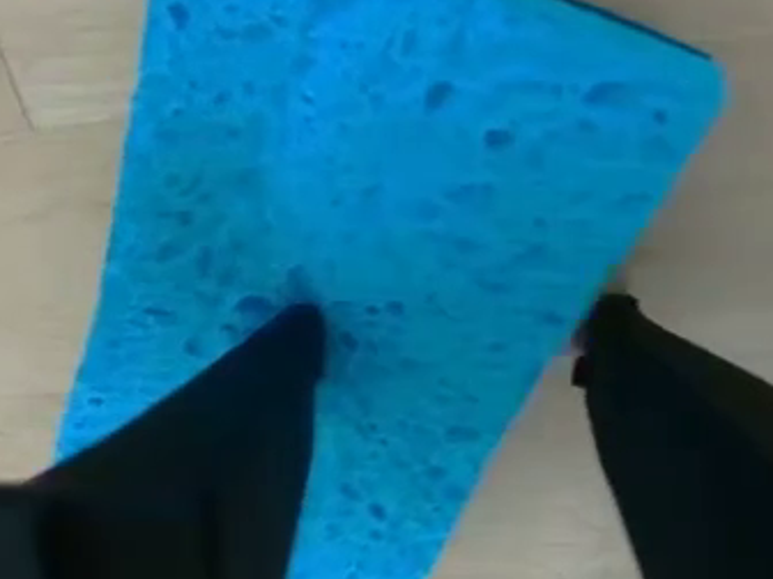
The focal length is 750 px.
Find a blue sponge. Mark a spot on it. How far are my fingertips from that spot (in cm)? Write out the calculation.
Where the fingertips would meet: at (443, 331), depth ~ 10.9 cm
Blue sponge: at (417, 132), depth ~ 8.6 cm
Forward = object depth - fingertip depth = 8.6 - 10.9 = -2.3 cm
Right of the fingertips ~ -0.5 cm
Down from the fingertips ~ -2.7 cm
Total distance = sqrt(forward**2 + right**2 + down**2) = sqrt((-2.3)**2 + (-0.5)**2 + (-2.7)**2) = 3.6 cm
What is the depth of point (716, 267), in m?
0.095
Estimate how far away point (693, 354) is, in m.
0.085
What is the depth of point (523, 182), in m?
0.087
